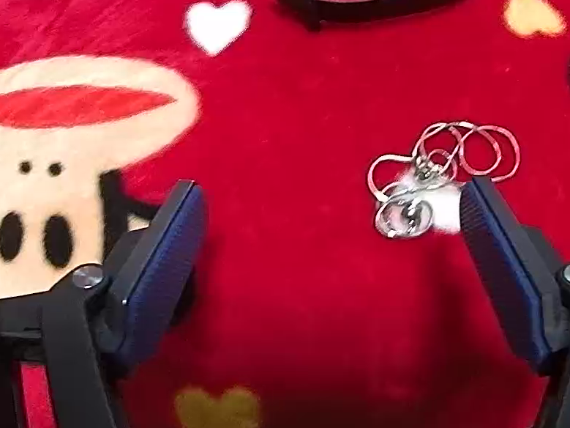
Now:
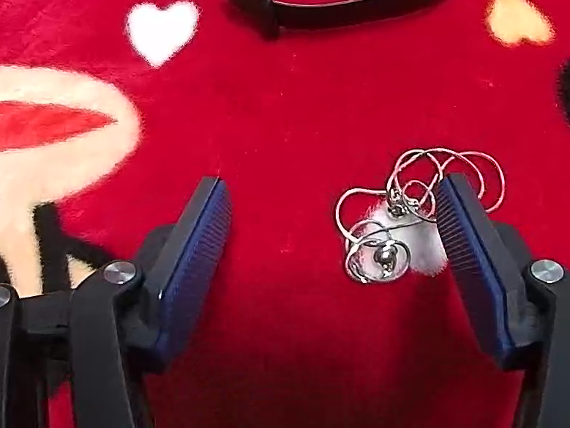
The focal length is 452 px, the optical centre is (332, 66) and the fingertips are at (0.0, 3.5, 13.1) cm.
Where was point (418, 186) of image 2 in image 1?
[441, 155]
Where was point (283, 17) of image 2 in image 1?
[324, 12]
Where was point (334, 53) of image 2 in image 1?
[368, 43]
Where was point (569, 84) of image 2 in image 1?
out of view
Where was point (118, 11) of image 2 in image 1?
[178, 9]
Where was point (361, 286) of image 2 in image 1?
[389, 241]
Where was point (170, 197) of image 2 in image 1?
[222, 167]
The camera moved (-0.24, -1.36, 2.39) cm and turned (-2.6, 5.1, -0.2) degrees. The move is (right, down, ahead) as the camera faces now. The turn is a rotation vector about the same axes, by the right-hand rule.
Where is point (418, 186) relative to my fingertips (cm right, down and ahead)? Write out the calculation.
Match in image 1: (441, 155)
Lens distortion: small
Corrected for the turn = (441, 155) rotated by (2.6, -5.1, 0.2) degrees = (398, 133)
Shift in y = 133 - 186 = -53 px
Pixels from centre = 133 - 66 = 67 px
Depth = (focal length × move down - pixels from centre × move ahead) / shift = (452 × (-1.36) - 67 × 2.39) / (-53) = (-614.72 - 160.13) / (-53) = -774.85 / (-53) = 14.6 cm
Right of the camera ≈ 2.9 cm
Down from the camera ≈ 4.0 cm
From the fingertips = (right, down, depth) - fingertips = (2.9, 4.0, 14.6) - (0.0, 3.5, 13.1) = (2.9, 0.5, 1.5) cm
Between the fingers? maybe
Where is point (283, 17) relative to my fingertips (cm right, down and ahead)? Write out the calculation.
Match in image 1: (324, 12)
Lens distortion: small
Corrected for the turn = (324, 12) rotated by (2.6, -5.1, 0.2) degrees = (284, -9)
Shift in y = -9 - 17 = -26 px
Pixels from centre = -9 - 66 = -75 px
Depth = (focal length × move down - pixels from centre × move ahead) / shift = (452 × (-1.36) - (-75) × 2.39) / (-26) = (-614.72 - (-179.25)) / (-26) = -435.47 / (-26) = 16.7 cm
Right of the camera = (x - centre x) × depth / focal length = (283 - 332) × 16.7 / 452 = -1.8 cm
Down from the camera = (y - centre y) × depth / focal length = (17 - 66) × 16.7 / 452 = -1.8 cm
From the fingertips = (right, down, depth) - fingertips = (-1.8, -1.8, 16.7) - (0.0, 3.5, 13.1) = (-1.8, -5.3, 3.6) cm
Between the fingers? no
